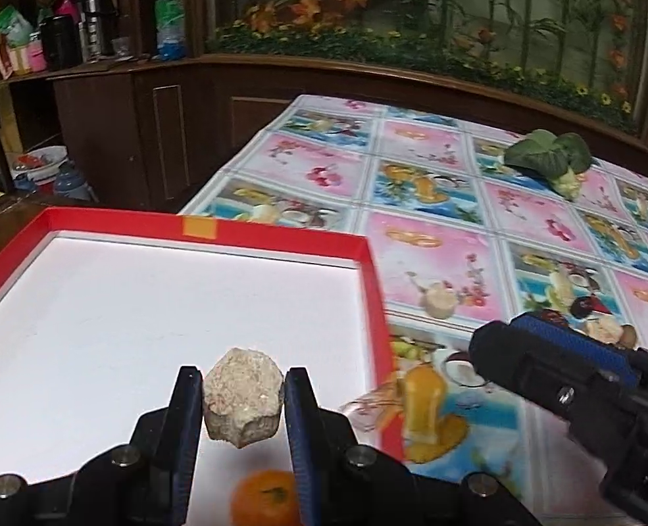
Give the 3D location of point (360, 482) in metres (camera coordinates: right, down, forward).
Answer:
(0.009, 0.044, 0.073)

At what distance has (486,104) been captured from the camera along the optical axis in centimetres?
123.2

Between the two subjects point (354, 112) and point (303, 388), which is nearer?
point (303, 388)

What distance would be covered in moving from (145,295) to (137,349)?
0.159 ft

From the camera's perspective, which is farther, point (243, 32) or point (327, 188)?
point (243, 32)

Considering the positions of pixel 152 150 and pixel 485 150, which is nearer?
pixel 485 150

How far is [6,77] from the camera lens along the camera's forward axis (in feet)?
4.174

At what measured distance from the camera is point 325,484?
2.89 inches

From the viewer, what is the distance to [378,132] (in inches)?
23.68

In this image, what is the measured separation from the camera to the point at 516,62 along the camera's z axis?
1215 mm

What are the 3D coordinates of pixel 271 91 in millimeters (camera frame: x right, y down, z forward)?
(-166, -609, 1340)

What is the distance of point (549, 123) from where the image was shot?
1.215m

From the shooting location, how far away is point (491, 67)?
1.239 m

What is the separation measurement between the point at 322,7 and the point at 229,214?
1193 mm

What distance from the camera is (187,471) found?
0.079m

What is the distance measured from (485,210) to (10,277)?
46.4cm

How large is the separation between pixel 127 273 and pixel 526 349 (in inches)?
10.02

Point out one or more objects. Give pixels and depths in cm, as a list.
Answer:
- leafy green vegetable (551, 157): 50.6 cm
- beige crumbly cake (243, 404): 10.4 cm
- red-rimmed tray (116, 237): 28.8 cm
- orange (270, 508): 12.9 cm
